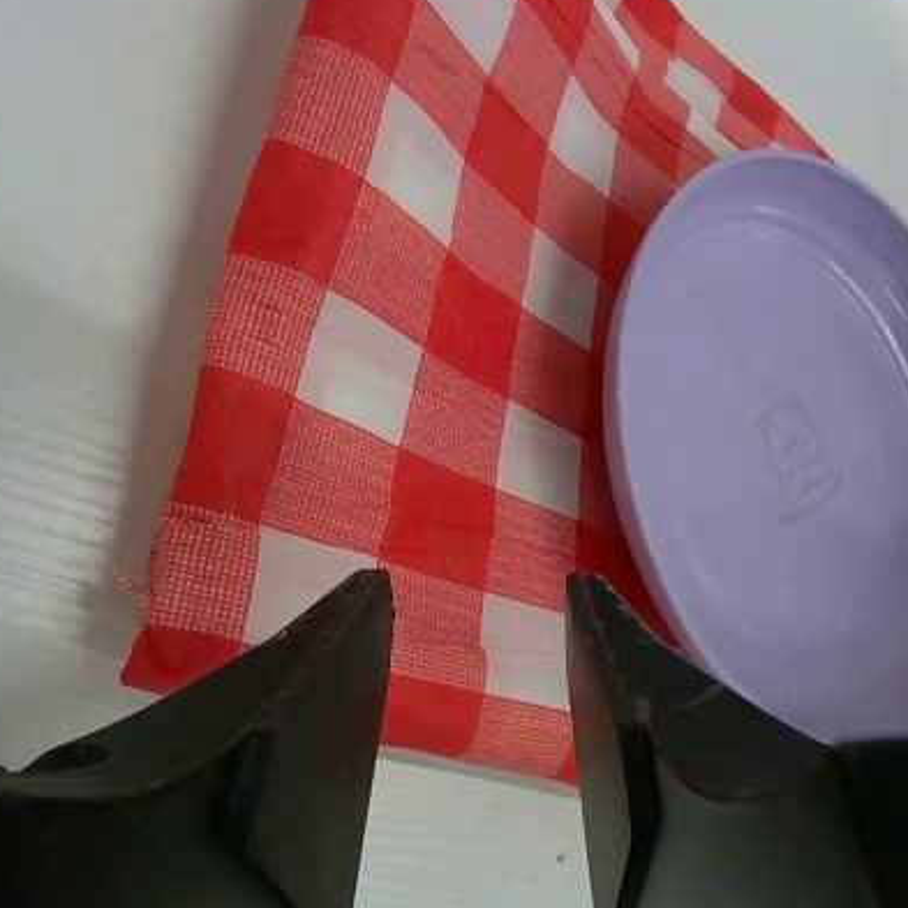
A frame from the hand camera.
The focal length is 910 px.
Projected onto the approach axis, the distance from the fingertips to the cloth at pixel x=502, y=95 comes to 0.163 meters.
